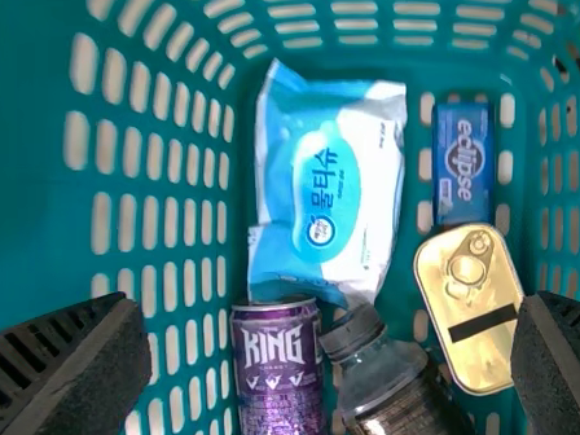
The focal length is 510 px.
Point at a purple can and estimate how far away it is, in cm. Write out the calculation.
Position in the image: (278, 355)
Opposite edges: (241, 426), (325, 419)
Size in pixels = √((325 − 241)² + (426 − 419)²) = 84 px
Real size ≈ 5.2 cm
Distance = focal length × real size ÷ size in pixels = 510 × 5.2 ÷ 84 = 31.6 cm
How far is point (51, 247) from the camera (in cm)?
18.0
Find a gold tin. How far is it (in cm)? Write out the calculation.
Position in the image: (465, 273)
Opposite edges: (449, 231), (508, 386)
Size in pixels = √((508 − 449)² + (386 − 231)²) = 166 px
Real size ≈ 9.9 cm
Distance = focal length × real size ÷ size in pixels = 510 × 9.9 ÷ 166 = 30.4 cm
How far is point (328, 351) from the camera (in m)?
0.31
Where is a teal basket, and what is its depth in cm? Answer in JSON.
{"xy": [109, 75], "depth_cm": 20.6}
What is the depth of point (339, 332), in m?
0.30
